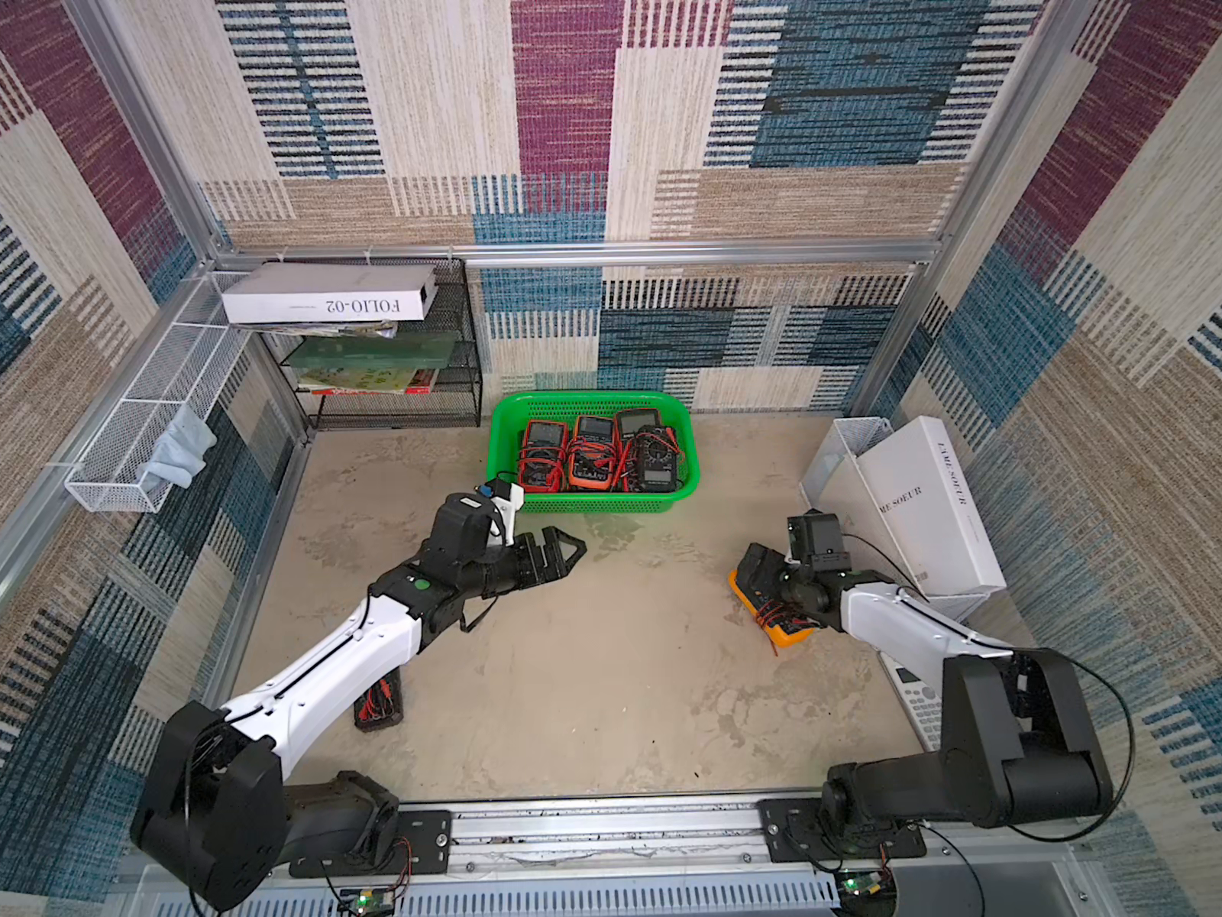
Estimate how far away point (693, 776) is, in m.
0.803
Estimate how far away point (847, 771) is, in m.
0.672
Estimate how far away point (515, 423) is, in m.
1.123
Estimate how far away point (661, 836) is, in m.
0.769
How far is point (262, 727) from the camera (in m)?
0.436
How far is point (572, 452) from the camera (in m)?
1.067
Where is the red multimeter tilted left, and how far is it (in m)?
(544, 445), 1.083 m
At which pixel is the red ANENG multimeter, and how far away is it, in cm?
(632, 422), 108.5 cm
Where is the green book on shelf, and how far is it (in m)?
(344, 362), 0.955 m
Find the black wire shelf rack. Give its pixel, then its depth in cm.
(460, 393), 103.4 cm
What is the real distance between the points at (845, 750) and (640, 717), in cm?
29.2
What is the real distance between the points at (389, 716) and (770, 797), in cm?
53.4
